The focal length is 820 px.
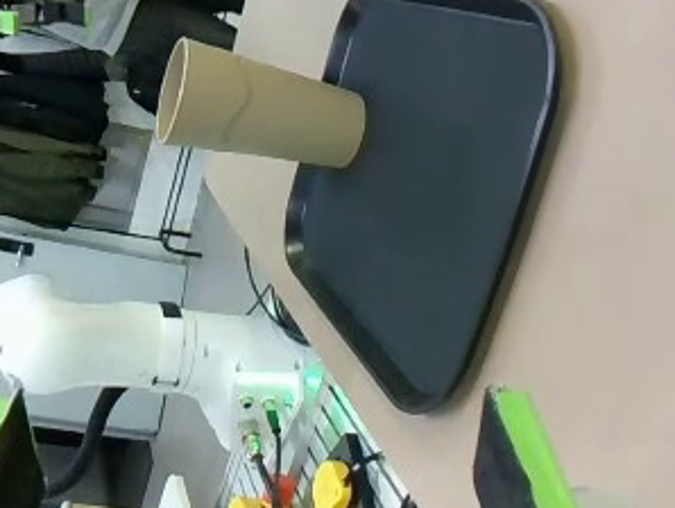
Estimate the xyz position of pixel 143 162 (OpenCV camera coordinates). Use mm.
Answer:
(-1078, -508, 4496)

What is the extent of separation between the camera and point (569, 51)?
1.427 feet

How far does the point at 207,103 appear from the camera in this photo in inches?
23.50

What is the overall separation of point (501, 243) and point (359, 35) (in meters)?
0.32

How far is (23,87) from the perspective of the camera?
3859 mm

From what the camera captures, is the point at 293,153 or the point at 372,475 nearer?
the point at 293,153

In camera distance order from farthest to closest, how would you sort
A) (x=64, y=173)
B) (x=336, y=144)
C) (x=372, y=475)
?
(x=64, y=173)
(x=372, y=475)
(x=336, y=144)

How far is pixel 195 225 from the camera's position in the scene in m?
4.61

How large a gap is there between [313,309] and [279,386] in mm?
339

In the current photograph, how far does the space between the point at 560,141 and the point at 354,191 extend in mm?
258

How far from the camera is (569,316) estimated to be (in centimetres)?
40.8

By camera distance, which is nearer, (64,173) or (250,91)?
(250,91)

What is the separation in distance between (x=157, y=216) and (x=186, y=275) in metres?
0.38

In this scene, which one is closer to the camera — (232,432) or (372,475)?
(372,475)

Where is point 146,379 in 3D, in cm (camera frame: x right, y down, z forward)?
(-23.0, 15.6, 97.9)

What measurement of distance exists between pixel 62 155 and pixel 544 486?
13.823 feet

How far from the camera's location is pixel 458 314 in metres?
0.50

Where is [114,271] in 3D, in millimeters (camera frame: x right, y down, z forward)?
(-1242, 105, 4501)

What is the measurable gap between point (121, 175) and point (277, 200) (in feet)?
12.53

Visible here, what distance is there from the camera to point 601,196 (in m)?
0.40

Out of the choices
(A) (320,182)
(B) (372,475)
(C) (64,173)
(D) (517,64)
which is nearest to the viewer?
(D) (517,64)

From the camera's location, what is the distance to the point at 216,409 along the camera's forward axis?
3.362 feet

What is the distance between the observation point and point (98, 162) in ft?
13.67
